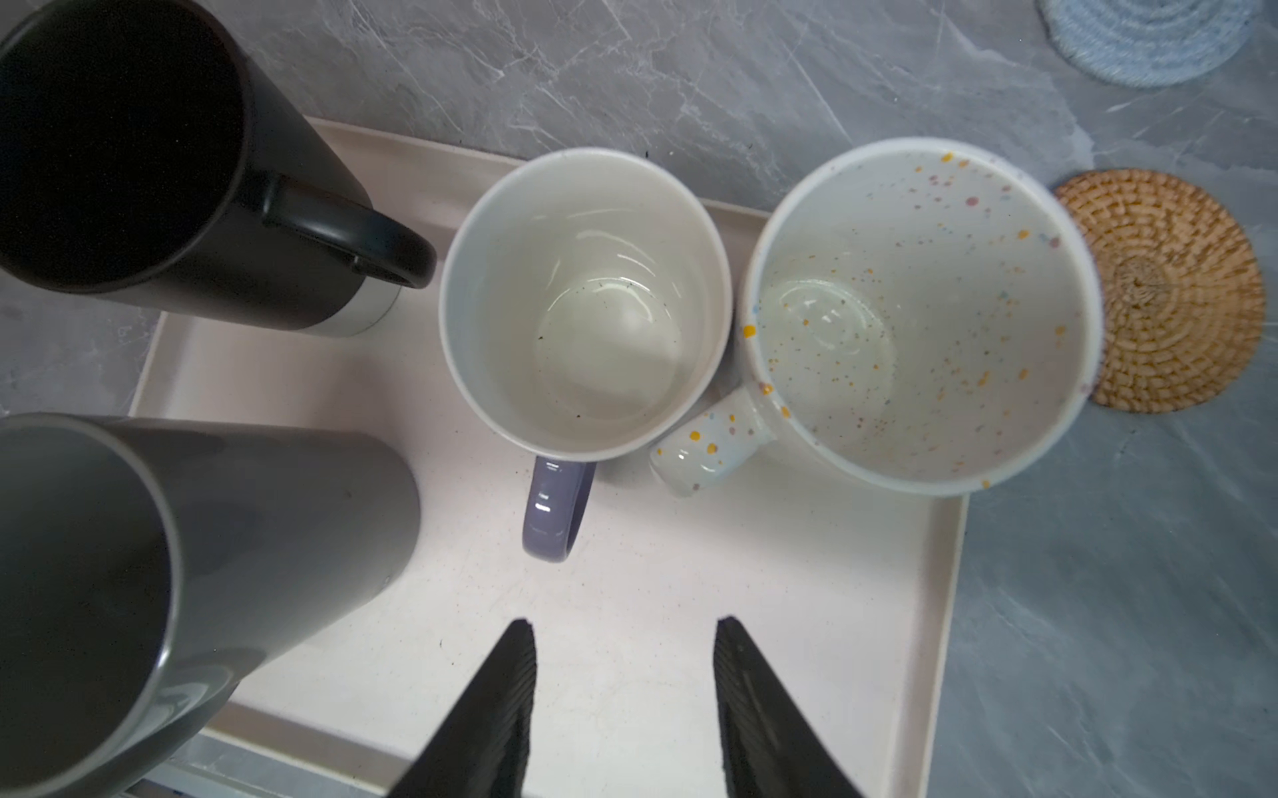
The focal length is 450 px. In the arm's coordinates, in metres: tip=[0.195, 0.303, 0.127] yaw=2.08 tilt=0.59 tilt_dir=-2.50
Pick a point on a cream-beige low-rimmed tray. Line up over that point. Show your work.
Cream-beige low-rimmed tray: at (691, 552)
Where the gripper would land: (641, 534)
Error right in the image ≈ 0.023 m
Error up in the image ≈ -0.007 m
Image right, in the arm's axes = (cos(yaw), sin(yaw)) = (cos(2.08), sin(2.08)) = (-0.487, 0.873)
Image up, in the arm's axes = (-sin(yaw), cos(yaw)) = (-0.873, -0.487)
Move = error right × image right + error up × image up = 0.023 × (-0.487, 0.873) + (-0.007) × (-0.873, -0.487) = (-0.005, 0.023) m
Goal = tip + move = (0.195, 0.303) + (-0.005, 0.023) = (0.190, 0.326) m
Distance to move = √((-0.005)² + 0.023²) = 0.024 m
Lined up before moving (within 0.02 m)? 0.024 ≥ 0.02, so no
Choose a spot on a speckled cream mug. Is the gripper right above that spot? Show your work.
Speckled cream mug: at (919, 311)
Where the gripper would land: (641, 534)
Error right in the image ≈ 0.113 m
Error up in the image ≈ 0.087 m
Image right, in the arm's axes = (cos(yaw), sin(yaw)) = (cos(2.08), sin(2.08)) = (-0.487, 0.873)
Image up, in the arm's axes = (-sin(yaw), cos(yaw)) = (-0.873, -0.487)
Move = error right × image right + error up × image up = 0.113 × (-0.487, 0.873) + 0.087 × (-0.873, -0.487) = (-0.131, 0.056) m
Goal = tip + move = (0.195, 0.303) + (-0.131, 0.056) = (0.064, 0.359) m
Distance to move = √((-0.131)² + 0.056²) = 0.142 m
Lined up (within 0.02 m)? 0.142 ≥ 0.02, so no
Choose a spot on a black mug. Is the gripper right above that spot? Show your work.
Black mug: at (117, 138)
Where the gripper would land: (641, 534)
Error right in the image ≈ -0.181 m
Error up in the image ≈ 0.141 m
Image right, in the arm's axes = (cos(yaw), sin(yaw)) = (cos(2.08), sin(2.08)) = (-0.487, 0.873)
Image up, in the arm's axes = (-sin(yaw), cos(yaw)) = (-0.873, -0.487)
Move = error right × image right + error up × image up = -0.181 × (-0.487, 0.873) + 0.141 × (-0.873, -0.487) = (-0.035, -0.227) m
Goal = tip + move = (0.195, 0.303) + (-0.035, -0.227) = (0.160, 0.076) m
Distance to move = √((-0.035)² + (-0.227)²) = 0.230 m
Lined up (within 0.02 m)? 0.230 ≥ 0.02, so no
